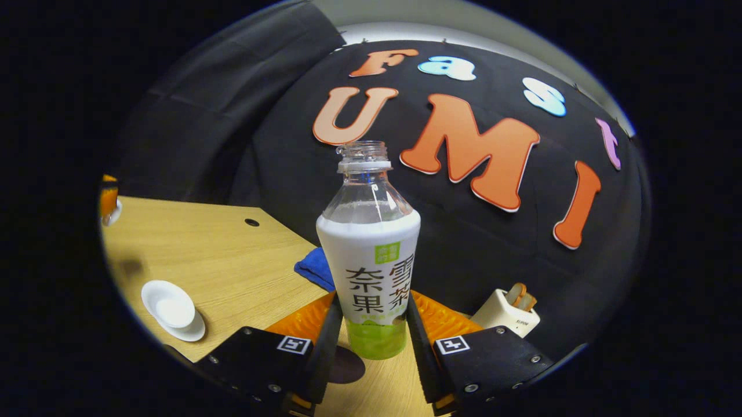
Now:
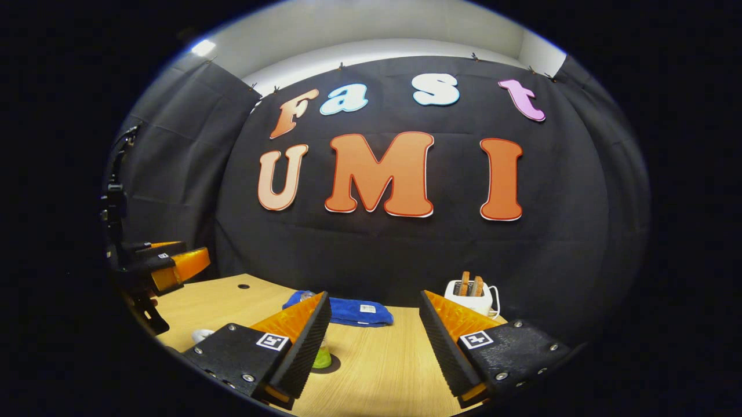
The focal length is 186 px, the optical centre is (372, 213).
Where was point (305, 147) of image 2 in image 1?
[394, 91]
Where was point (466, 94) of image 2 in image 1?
[571, 114]
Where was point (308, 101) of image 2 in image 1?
[405, 56]
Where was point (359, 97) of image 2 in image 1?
[466, 70]
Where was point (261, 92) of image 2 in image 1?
[347, 41]
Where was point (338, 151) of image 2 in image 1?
[435, 107]
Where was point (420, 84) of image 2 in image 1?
[530, 85]
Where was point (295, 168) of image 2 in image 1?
[375, 108]
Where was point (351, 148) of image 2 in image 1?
[451, 110]
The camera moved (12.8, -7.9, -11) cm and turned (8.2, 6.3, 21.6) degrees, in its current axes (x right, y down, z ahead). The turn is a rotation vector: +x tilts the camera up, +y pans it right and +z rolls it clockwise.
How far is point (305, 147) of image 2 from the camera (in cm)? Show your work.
Same point in image 1: (394, 91)
Lens distortion: too large to triangulate
Estimated depth ≈ 68.1 cm
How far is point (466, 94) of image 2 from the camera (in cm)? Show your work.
Same point in image 1: (571, 114)
Lens distortion: too large to triangulate
Estimated depth ≈ 49.8 cm
